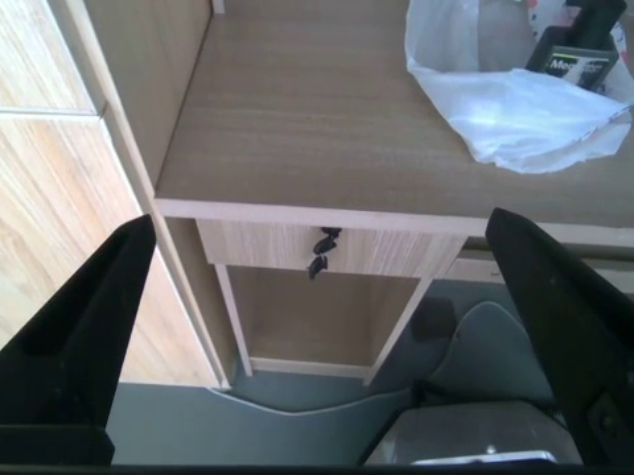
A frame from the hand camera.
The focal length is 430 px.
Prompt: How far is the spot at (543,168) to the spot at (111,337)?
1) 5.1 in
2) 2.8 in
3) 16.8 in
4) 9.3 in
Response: 3)

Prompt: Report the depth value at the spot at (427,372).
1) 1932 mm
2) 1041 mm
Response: 2)

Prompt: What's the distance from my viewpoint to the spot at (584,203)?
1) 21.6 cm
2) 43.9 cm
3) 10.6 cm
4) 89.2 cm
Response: 2)

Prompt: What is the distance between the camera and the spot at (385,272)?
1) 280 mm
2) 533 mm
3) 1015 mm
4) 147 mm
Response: 2)

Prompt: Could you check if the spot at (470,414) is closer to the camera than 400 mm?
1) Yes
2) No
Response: 2)

